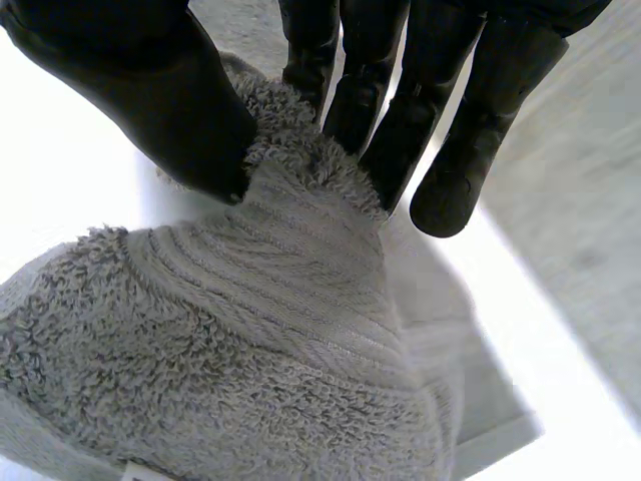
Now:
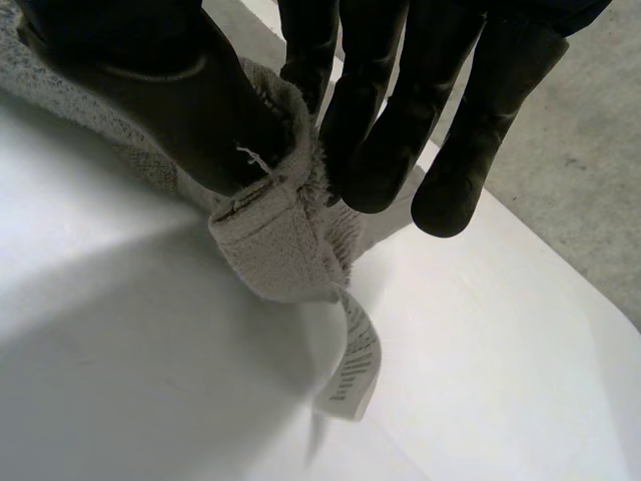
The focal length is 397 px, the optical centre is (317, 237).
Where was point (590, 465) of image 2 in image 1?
out of view
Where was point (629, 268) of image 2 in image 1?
out of view
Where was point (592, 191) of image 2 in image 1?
out of view
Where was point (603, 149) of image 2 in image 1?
out of view
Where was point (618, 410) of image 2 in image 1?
out of view
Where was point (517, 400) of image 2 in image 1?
out of view
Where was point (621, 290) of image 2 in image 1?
out of view
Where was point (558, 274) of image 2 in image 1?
out of view
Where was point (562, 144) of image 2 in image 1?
out of view
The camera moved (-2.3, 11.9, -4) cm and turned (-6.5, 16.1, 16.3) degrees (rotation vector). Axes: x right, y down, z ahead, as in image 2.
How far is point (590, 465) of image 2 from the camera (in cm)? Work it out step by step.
Match in image 1: out of view, so can't triangulate
Depth by eye ≈ 22.8 cm
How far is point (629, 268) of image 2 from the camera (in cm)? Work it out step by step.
Match in image 1: out of view, so can't triangulate
Depth by eye ≈ 56.7 cm
